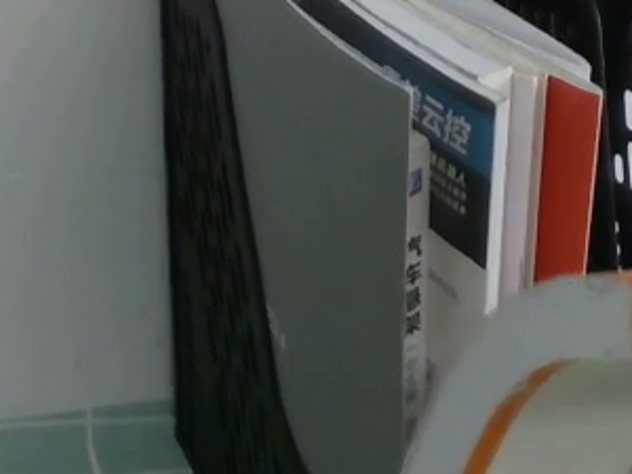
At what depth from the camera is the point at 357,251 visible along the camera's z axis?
0.409 metres

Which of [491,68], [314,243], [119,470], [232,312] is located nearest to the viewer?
[491,68]

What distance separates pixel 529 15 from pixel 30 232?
26.1 centimetres

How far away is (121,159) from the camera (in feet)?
2.025

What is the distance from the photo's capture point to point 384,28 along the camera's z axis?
0.388m

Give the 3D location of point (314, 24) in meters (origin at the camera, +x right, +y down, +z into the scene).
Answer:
(0.000, -0.064, 0.383)

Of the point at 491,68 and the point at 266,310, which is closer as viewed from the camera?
the point at 491,68

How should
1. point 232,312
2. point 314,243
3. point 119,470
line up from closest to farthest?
1. point 314,243
2. point 232,312
3. point 119,470

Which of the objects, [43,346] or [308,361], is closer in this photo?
[308,361]

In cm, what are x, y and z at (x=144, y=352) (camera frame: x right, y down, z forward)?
(-9.0, 6.1, 67.4)

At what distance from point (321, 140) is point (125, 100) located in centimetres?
21.9

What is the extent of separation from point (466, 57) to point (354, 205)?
0.201ft

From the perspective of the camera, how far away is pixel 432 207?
1.245 ft

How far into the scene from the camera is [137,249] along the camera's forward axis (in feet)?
2.112

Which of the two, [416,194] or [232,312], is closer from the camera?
[416,194]

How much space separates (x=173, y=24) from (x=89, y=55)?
57 mm

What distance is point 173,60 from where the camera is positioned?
56.1 centimetres

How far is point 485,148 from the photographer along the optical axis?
35.0 cm

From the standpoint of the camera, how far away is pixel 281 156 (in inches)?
17.80

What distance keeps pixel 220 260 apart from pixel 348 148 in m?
0.172

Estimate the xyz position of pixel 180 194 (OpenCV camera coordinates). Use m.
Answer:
(-0.062, -0.019, 0.587)

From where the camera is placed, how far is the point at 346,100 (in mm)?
380

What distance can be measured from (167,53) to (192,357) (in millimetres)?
149
